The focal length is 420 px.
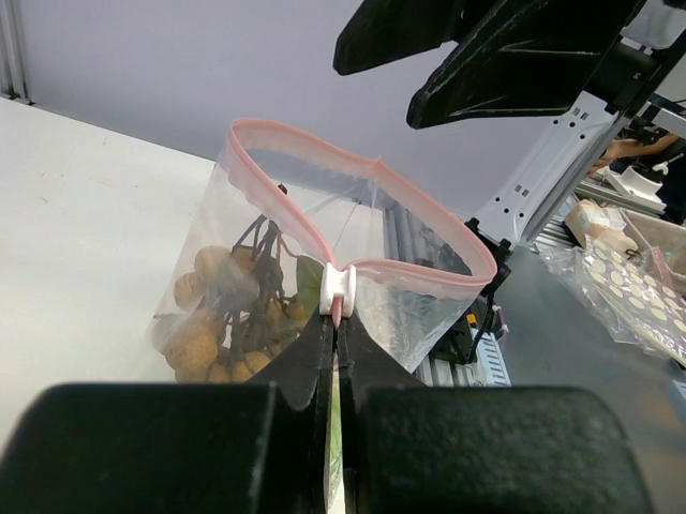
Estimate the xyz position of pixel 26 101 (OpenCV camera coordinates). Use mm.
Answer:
(-573, -288, 744)

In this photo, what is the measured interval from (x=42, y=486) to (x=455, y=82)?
146 mm

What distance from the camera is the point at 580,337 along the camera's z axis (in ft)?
2.24

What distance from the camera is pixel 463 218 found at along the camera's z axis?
890mm

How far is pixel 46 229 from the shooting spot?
50.5 cm

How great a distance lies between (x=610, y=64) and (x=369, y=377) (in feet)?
1.65

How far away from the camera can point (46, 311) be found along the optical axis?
0.43 metres

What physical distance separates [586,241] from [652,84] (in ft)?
1.67

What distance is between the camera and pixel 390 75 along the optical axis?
71.6cm

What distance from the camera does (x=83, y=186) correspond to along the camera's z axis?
0.58 m

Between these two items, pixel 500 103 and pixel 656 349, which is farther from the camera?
pixel 656 349

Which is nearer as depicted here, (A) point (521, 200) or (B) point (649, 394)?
(A) point (521, 200)

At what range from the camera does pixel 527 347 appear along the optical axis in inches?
24.58

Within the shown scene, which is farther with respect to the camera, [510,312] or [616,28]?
[510,312]

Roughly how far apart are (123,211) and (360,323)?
55.5 cm

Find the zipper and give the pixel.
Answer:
(307, 141)

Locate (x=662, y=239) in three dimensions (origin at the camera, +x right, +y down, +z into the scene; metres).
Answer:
(0.844, -0.057, 1.095)

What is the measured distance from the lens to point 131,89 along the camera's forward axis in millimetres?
743
